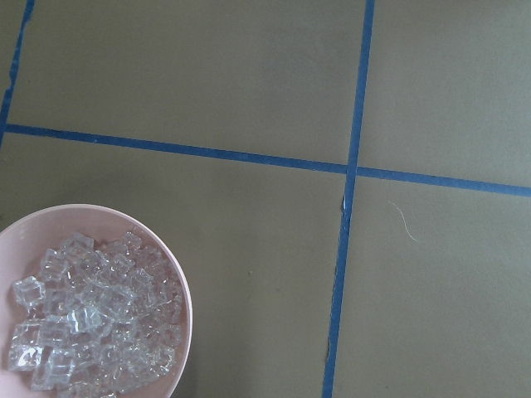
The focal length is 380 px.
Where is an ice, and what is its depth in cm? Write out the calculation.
Pixel: (28, 289)
Edge pixels: (16, 297), (44, 287)
Size in pixels = sqrt((44 - 16)**2 + (297 - 287)**2) = 30 px
Real size ~ 2.7 cm
Depth = focal length * real size / size in pixels = 380 * 2.7 / 30 = 34.2 cm
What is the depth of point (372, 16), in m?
0.45
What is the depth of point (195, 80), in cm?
44.2
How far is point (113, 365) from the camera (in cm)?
36.4
